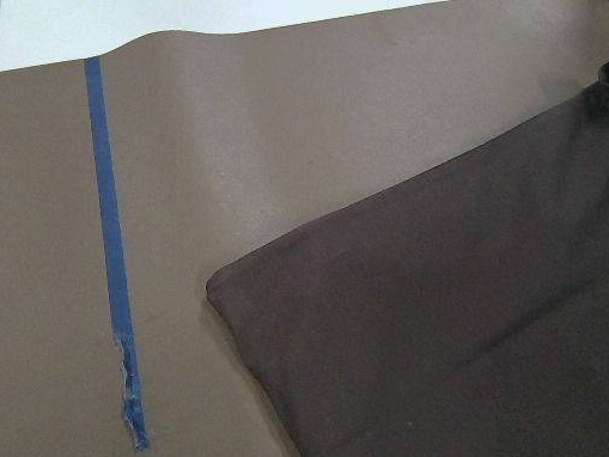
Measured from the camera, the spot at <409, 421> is 27cm away.
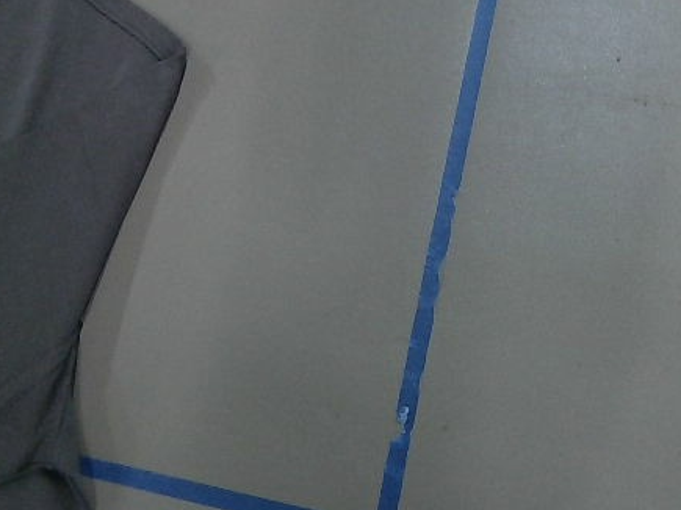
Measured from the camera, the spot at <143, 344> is 40cm away.
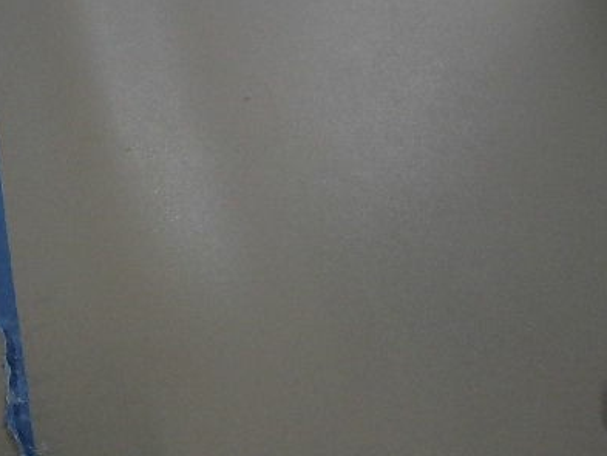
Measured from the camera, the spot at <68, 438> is 26cm away.
